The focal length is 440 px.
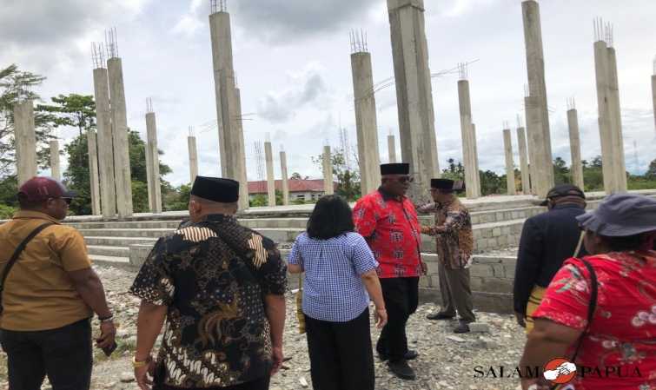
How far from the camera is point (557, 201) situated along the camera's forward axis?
2.68m

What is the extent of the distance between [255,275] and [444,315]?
3.49 m

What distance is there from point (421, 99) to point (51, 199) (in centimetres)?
554

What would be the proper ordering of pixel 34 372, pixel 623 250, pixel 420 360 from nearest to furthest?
pixel 623 250 → pixel 34 372 → pixel 420 360

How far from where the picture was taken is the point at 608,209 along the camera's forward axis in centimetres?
138

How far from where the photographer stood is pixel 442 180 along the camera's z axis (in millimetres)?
4258

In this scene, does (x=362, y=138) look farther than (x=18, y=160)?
No

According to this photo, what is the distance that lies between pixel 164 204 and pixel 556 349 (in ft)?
94.1

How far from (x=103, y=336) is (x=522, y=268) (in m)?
2.39

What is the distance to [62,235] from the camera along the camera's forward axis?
7.26ft

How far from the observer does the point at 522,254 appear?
2572mm

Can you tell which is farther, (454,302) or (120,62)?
(120,62)

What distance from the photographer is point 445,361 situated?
369 centimetres

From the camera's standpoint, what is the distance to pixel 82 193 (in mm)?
24094

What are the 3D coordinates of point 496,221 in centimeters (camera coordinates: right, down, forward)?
(311, 48, 803)

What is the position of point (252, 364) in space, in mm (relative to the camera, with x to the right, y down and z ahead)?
(-307, 687, 1766)

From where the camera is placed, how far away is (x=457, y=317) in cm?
484

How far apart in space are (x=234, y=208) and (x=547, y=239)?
1.81 metres

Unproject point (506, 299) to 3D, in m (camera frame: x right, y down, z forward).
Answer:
(2.00, 1.17, 4.89)

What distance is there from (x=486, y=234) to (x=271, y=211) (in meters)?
4.65

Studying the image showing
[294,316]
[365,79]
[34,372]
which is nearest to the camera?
[34,372]

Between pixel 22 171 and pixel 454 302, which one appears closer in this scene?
pixel 454 302

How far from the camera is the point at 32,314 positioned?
217 centimetres
